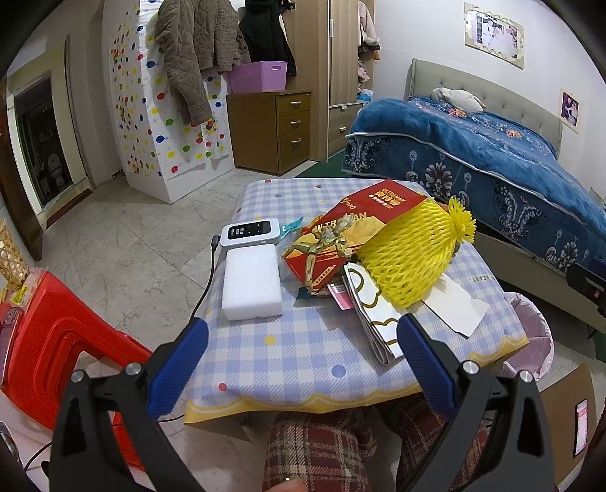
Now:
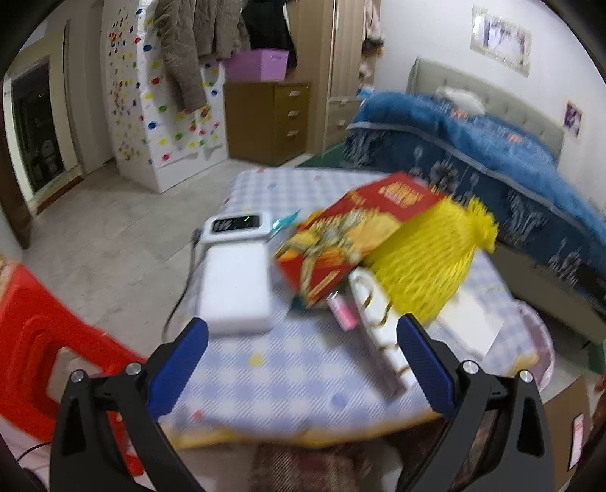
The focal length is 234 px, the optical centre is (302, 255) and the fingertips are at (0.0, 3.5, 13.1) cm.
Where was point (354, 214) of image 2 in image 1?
[347, 218]
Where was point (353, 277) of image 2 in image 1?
[347, 270]
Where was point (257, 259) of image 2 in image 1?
[269, 258]
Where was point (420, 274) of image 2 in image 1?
[405, 265]
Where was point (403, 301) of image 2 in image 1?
[390, 288]
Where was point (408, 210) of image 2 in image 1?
[393, 211]
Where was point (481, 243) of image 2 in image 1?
[462, 236]
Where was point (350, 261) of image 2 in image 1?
[344, 256]
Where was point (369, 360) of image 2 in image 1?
[363, 337]
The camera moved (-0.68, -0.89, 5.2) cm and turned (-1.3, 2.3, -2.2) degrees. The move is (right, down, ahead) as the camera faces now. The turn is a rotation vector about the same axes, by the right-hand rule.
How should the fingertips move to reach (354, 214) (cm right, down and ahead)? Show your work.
Same point in image 1: (347, 218)
Lens distortion: small
Without the rotation = (347, 218) rotated by (1.3, -2.3, 2.2) degrees = (339, 214)
Disparity in x = 339 - 354 = -15 px
Pixels from centre = 339 - 302 = 37 px
Depth = (focal length * move right - pixels from centre * move ahead) / disparity = (234 * (-0.68) - 37 * 5.2) / (-15) = (-159.12 - 192.4) / (-15) = -351.52 / (-15) = 23.4 cm
Right of the camera: about 5.4 cm
Down from the camera: about -4.2 cm
Offset = (right, down, depth) - fingertips = (5.4, -4.2, 23.4) - (0.0, 3.5, 13.1) = (5.4, -7.7, 10.3) cm
Between the fingers? no
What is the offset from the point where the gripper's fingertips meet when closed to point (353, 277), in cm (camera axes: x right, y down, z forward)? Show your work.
Same point in image 1: (347, 270)
Lens distortion: small
Without the rotation = (347, 270) rotated by (1.3, -2.3, 2.2) degrees = (337, 266)
Disparity in x = 337 - 353 = -16 px
Pixels from centre = 337 - 302 = 35 px
Depth = (focal length * move right - pixels from centre * move ahead) / disparity = (234 * (-0.68) - 35 * 5.2) / (-16) = (-159.12 - 182) / (-16) = -341.12 / (-16) = 21.3 cm
Right of the camera: about 4.8 cm
Down from the camera: about 2.1 cm
Offset = (right, down, depth) - fingertips = (4.8, 2.1, 21.3) - (0.0, 3.5, 13.1) = (4.8, -1.4, 8.2) cm
Between the fingers? no
